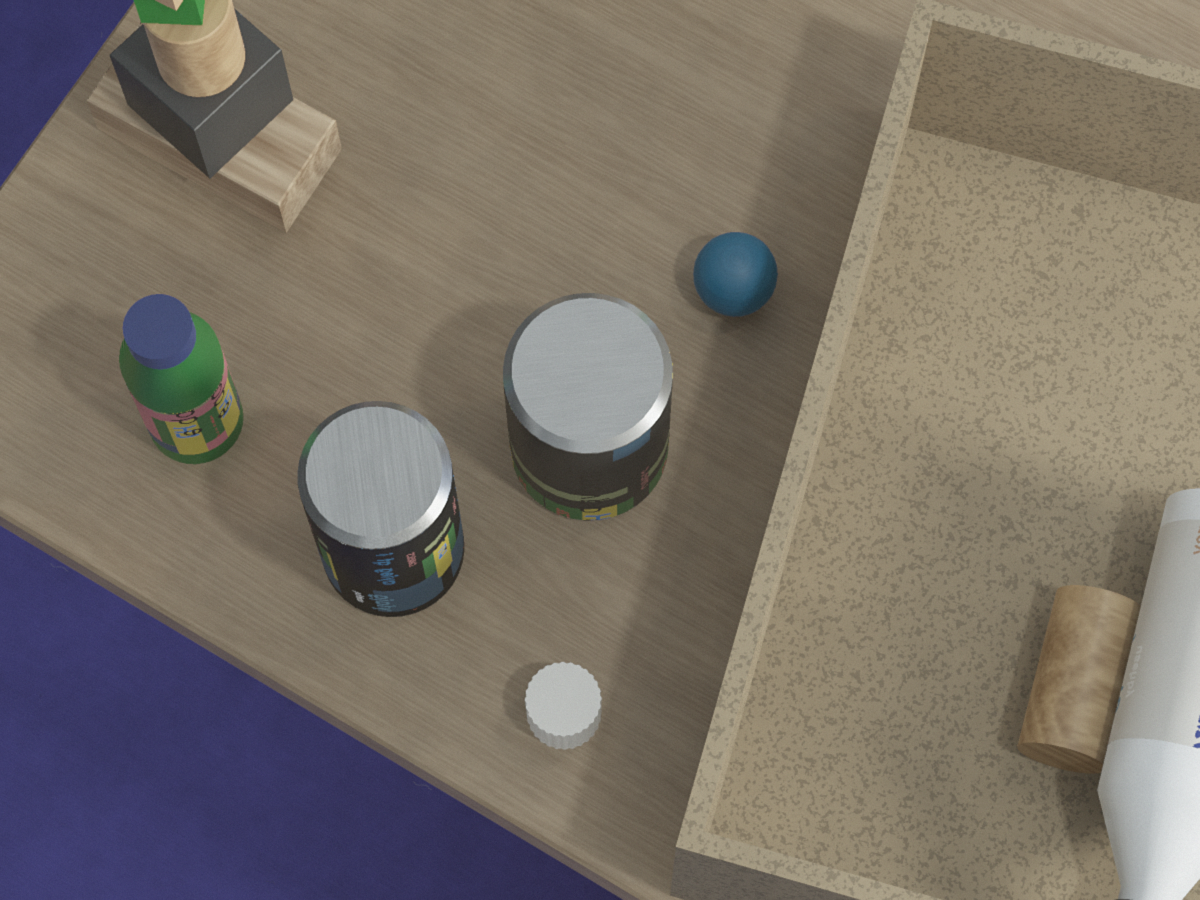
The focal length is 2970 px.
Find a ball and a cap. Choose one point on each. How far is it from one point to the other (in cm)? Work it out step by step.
Ball: at (735, 274), depth: about 138.0 cm
Cap: at (563, 705), depth: about 132.8 cm
Difference across the image: about 21.1 cm
Depth difference = 138.0 - 132.8 = 5.2 cm
Straight-line distance = sqrt(difference across the image^2 + depth difference^2) = sqrt(21.1^2 + 5.2^2) = 21.7 cm
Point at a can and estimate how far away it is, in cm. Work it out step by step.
Pixel: (588, 405)
Opposite edges: (506, 407), (670, 407)
Size in the image = 670 - 506 = 164 px
True size: about 7.1 cm
Depth = focal length * true size / size in the image = 2970 * 7.1 / 164 = 128.6 cm
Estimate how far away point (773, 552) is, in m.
1.254
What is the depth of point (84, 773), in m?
2.133
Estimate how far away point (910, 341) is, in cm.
140.8
